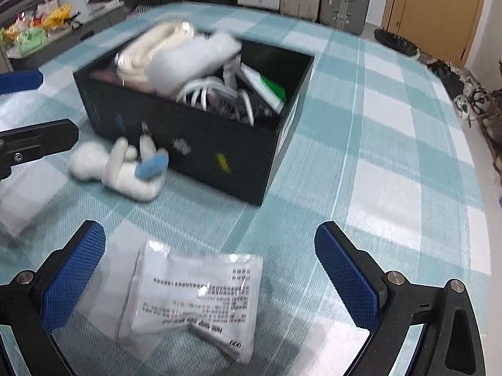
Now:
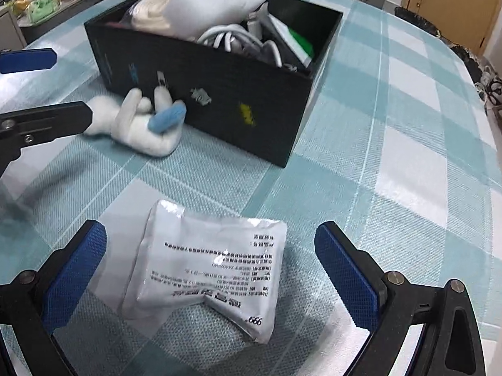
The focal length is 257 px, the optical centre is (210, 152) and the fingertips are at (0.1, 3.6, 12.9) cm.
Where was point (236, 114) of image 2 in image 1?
[213, 161]
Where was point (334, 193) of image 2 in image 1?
[307, 228]
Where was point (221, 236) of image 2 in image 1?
[203, 271]
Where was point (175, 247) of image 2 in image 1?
[163, 282]
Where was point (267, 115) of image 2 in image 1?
[240, 162]
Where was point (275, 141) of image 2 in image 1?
[250, 185]
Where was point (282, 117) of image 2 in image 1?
[254, 163]
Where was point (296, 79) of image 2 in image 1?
[263, 134]
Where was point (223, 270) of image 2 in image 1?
[206, 301]
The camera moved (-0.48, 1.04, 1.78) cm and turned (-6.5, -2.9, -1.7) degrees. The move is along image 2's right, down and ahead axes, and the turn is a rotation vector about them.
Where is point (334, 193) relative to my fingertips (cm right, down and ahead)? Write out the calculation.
Same point in image 1: (307, 228)
Lens distortion: too large to triangulate
Estimated depth ≈ 15.2 cm
Right of the camera ≈ 8.1 cm
Down from the camera ≈ 2.7 cm
Offset = (right, down, depth) − fingertips = (8.1, 2.7, 15.2) − (0.1, 3.6, 12.9) = (8.0, -0.9, 2.3) cm
Would closing now pinch that exact spot? no
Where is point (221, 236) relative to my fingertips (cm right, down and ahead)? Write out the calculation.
Same point in image 1: (203, 271)
Lens distortion: small
With the camera's turn undone = (203, 271) rotated by (6.5, 2.9, 1.7) degrees = (213, 237)
Parallax in x = 213 − 221 = -8 px, too small to triangulate
Estimated depth ≈ 13.4 cm
Right of the camera ≈ 0.6 cm
Down from the camera ≈ 4.6 cm
Offset = (right, down, depth) − fingertips = (0.6, 4.6, 13.4) − (0.1, 3.6, 12.9) = (0.5, 1.0, 0.5) cm
Would closing now pinch that exact spot? yes
